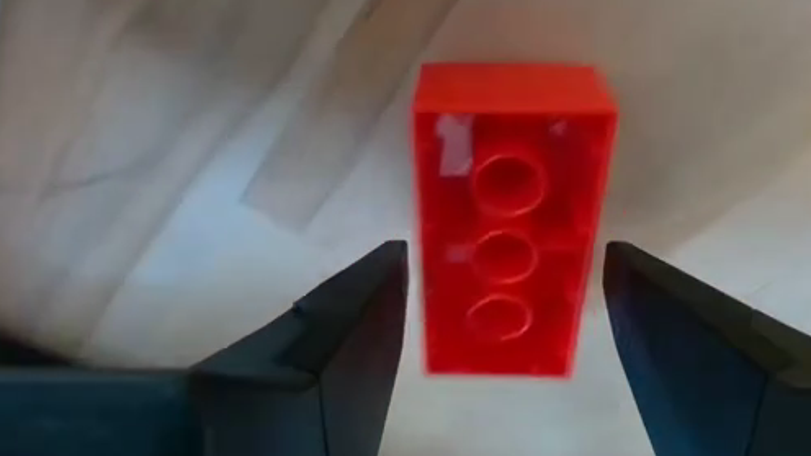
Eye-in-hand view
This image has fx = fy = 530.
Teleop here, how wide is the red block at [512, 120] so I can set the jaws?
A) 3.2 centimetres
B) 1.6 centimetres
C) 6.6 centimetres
A
